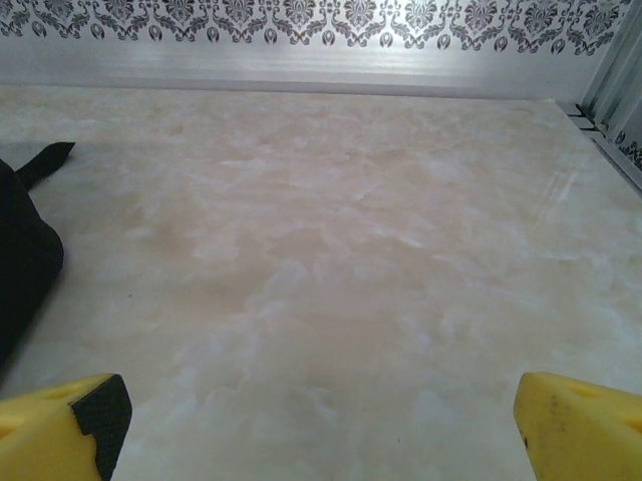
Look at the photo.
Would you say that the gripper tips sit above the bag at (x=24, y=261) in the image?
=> no
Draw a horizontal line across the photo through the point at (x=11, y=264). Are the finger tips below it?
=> yes
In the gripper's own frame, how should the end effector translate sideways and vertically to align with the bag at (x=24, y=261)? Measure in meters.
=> left by 0.153 meters / down by 0.022 meters
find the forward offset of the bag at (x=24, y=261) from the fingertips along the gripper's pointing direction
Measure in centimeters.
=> about 10.9 centimeters
